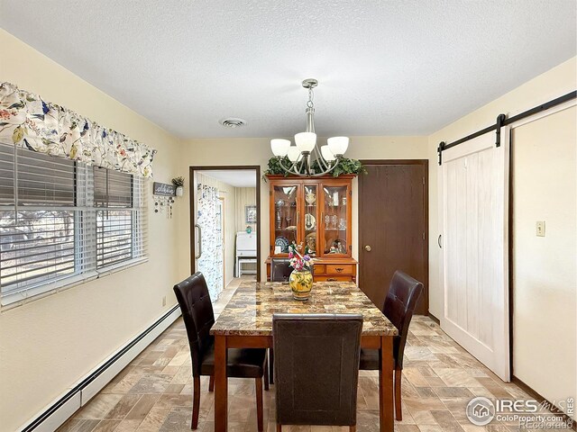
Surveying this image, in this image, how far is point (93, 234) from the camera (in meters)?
2.44

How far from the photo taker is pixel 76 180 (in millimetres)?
2260

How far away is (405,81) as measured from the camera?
2332mm

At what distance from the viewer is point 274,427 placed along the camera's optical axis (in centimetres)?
204

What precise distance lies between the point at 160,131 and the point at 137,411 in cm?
275

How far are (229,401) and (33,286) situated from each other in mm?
1497

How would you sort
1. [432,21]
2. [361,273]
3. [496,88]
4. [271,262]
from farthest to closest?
1. [361,273]
2. [271,262]
3. [496,88]
4. [432,21]

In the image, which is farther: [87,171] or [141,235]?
[141,235]

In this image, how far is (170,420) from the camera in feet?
6.94

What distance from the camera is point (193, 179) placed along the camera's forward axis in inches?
166

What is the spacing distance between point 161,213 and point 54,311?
177 centimetres

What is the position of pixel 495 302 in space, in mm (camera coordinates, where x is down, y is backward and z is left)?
(728, -2676, -1731)

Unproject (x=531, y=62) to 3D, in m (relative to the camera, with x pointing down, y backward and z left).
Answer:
(-0.99, -2.06, -1.57)

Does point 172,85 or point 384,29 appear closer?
point 384,29

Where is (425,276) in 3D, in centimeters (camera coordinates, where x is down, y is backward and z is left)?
(78, -412, -177)

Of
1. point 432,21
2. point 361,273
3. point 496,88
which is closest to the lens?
point 432,21

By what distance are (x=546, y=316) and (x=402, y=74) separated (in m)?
1.94

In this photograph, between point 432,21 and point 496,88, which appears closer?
point 432,21

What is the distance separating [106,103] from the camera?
8.54 ft

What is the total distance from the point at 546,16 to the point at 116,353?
11.9 feet

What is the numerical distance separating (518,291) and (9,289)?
3.39 meters

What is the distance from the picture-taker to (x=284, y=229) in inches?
157

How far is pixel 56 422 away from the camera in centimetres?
199
